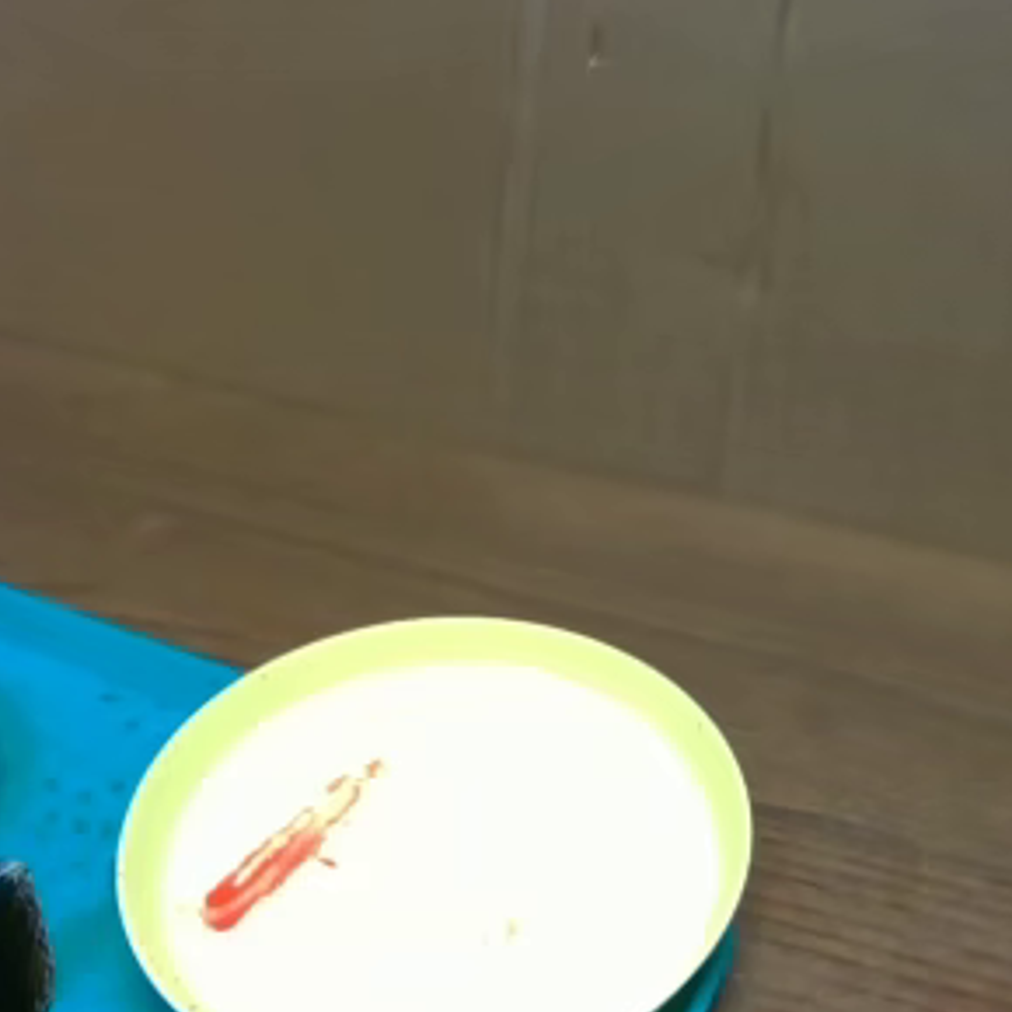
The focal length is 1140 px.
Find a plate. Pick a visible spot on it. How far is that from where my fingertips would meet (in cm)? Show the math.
Where the fingertips would meet: at (580, 924), depth ≈ 9.5 cm
Plate: at (434, 839), depth ≈ 35.3 cm
Forward = object depth - fingertip depth = 35.3 - 9.5 = 25.8 cm
Right of the fingertips ≈ -4.6 cm
Down from the fingertips ≈ 6.8 cm
Straight-line distance = √(forward² + right² + down²) = √(25.8² + (-4.6)² + 6.8²) = 27.1 cm
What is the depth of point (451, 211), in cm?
65.7
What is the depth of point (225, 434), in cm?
68.2
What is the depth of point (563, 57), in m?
0.600
